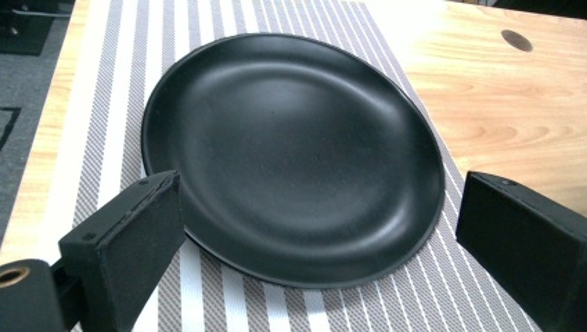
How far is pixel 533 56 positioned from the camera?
418 millimetres

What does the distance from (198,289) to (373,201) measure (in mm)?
129

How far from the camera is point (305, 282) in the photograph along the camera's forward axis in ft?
0.506

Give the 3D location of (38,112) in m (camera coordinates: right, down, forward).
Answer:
(-0.776, -0.163, 0.905)

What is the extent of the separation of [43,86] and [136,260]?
1208mm

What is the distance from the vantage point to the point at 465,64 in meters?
0.363

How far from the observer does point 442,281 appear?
203 millimetres

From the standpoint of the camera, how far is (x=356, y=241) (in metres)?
0.194

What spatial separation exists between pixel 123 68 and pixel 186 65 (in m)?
0.059

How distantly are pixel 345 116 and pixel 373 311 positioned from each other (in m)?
0.150

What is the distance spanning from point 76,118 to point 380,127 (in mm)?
227

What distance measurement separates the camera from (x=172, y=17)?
28.2 cm

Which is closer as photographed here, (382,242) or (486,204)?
(486,204)

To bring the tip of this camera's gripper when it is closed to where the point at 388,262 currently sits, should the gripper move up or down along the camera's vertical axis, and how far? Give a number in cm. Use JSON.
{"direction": "down", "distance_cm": 4.8}

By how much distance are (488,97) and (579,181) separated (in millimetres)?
120

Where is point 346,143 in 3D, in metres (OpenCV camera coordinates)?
(0.043, -0.019, 0.243)

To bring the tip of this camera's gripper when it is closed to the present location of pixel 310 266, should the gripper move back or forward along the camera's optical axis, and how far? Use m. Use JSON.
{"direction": "forward", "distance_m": 0.058}

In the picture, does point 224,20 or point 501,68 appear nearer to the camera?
point 224,20

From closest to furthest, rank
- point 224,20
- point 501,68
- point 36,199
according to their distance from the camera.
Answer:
point 36,199 → point 224,20 → point 501,68

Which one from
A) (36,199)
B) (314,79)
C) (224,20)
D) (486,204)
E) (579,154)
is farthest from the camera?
(579,154)

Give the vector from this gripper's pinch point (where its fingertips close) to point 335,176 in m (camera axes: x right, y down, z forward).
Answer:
(0.022, 0.000, 0.112)

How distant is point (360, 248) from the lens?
0.188m

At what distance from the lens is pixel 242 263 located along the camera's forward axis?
6.12 inches

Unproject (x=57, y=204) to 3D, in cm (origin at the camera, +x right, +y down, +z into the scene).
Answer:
(-13.6, 2.2, 17.2)

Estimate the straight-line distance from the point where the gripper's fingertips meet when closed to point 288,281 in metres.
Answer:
0.066

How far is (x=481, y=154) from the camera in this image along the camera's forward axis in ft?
0.925

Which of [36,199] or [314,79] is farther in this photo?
[314,79]
